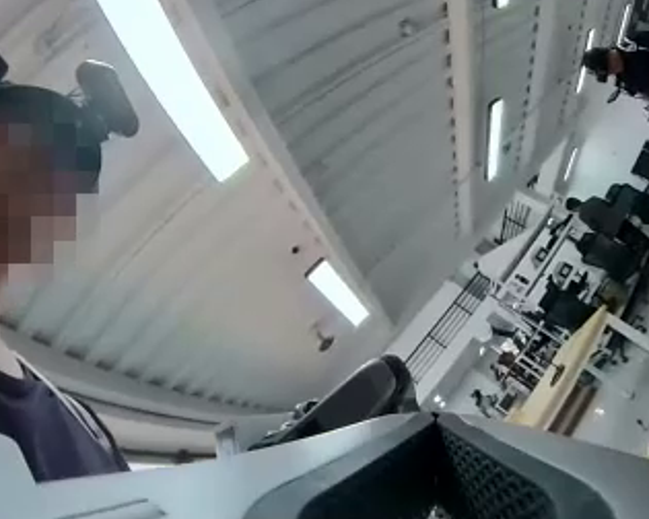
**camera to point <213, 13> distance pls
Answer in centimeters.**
127.5 centimeters

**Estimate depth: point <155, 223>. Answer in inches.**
75.2 inches

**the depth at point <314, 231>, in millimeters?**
2536 millimeters

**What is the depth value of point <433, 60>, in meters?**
2.376 meters

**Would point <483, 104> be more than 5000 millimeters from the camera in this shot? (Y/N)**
N

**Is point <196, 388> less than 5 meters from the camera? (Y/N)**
Y

